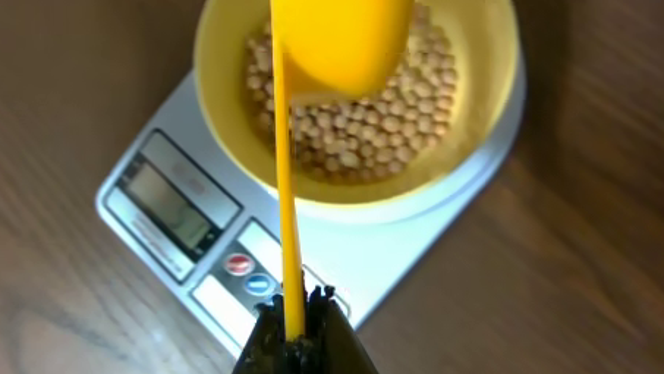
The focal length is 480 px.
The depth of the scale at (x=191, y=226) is 0.246 m.
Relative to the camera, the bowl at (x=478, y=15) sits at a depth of 0.183 m.
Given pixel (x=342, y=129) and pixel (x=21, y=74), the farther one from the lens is pixel (x=21, y=74).
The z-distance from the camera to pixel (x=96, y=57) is 0.284 m.
